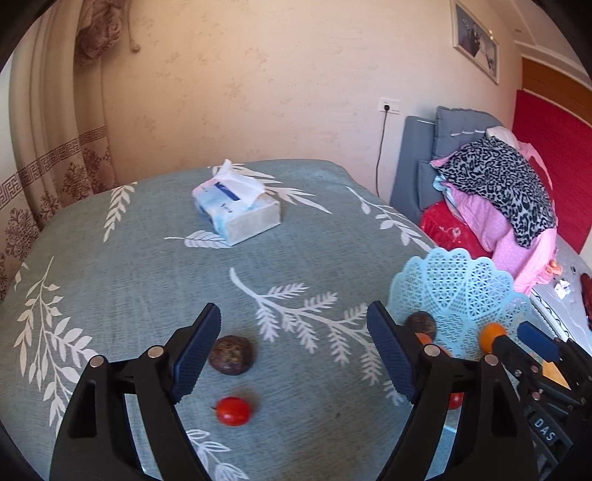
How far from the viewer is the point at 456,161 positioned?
1.123 meters

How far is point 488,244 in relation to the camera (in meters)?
0.899

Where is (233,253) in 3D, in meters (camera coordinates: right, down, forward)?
(-0.080, 0.012, 0.298)

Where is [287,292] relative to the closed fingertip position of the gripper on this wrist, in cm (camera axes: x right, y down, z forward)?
(-0.6, 2.0, 12.8)

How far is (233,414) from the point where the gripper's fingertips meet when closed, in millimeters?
107

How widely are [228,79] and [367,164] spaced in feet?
3.187

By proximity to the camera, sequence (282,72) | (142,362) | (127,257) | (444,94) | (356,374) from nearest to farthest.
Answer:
(142,362)
(356,374)
(127,257)
(282,72)
(444,94)

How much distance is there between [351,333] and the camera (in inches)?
8.71

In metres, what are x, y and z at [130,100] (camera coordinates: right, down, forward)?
(-0.721, -0.637, 0.664)

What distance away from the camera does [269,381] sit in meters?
0.178

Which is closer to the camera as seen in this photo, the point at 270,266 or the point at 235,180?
the point at 270,266

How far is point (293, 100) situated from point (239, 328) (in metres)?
1.091

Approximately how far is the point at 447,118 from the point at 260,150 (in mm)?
1201

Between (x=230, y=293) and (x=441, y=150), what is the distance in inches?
62.81

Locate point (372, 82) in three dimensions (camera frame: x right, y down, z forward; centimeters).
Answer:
(45.7, -93.6, 101.6)

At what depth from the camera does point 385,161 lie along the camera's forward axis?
1.384m

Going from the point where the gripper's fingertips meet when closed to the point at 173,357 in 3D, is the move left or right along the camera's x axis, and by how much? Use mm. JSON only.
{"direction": "left", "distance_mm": 43}

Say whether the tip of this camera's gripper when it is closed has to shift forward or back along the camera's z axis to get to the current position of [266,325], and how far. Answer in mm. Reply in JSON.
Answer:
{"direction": "forward", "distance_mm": 93}

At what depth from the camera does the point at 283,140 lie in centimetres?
107.5

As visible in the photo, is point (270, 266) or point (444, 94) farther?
point (444, 94)

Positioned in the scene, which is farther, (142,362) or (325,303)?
(325,303)

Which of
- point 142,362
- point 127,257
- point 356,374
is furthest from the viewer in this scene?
point 127,257

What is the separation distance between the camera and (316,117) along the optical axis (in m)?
1.059

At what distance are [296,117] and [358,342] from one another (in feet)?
3.605

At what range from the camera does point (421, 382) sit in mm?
58

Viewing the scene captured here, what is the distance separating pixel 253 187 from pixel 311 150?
0.967 metres

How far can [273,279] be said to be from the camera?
0.271 meters
